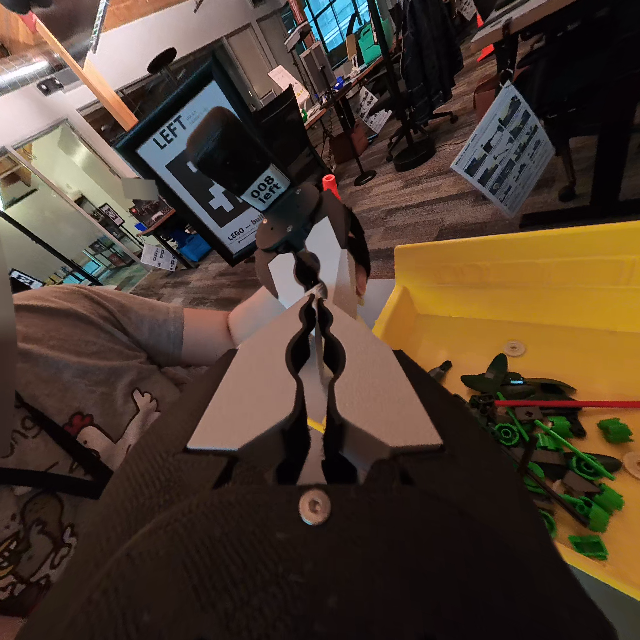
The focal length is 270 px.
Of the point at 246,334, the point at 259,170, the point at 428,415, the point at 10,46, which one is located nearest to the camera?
the point at 428,415

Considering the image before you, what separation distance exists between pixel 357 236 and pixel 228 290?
2.63 m

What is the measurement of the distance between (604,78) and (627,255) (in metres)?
1.20

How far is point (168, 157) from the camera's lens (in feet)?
1.69

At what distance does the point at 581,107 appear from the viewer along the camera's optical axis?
1.15 meters

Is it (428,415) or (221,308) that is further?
(221,308)

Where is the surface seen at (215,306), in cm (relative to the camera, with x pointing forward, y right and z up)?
(257.0, -99.7, 12.6)

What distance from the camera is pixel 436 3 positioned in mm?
2020

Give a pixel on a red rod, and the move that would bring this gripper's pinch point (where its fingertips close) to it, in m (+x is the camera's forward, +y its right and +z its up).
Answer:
(568, 403), offset (0.053, 0.192, -0.078)

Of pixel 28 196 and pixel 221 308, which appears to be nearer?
pixel 221 308

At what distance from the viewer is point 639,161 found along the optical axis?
1224mm

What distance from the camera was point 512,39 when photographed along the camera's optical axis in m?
0.87

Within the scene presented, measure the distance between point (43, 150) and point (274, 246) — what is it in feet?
20.50

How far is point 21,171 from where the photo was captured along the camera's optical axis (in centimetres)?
399.9

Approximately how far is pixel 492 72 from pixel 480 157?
3.23 metres

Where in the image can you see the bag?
(319, 360)

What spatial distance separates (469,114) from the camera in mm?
2558

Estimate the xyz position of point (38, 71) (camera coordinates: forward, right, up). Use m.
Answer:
(3.378, -3.541, 3.130)

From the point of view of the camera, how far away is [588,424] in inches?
7.99
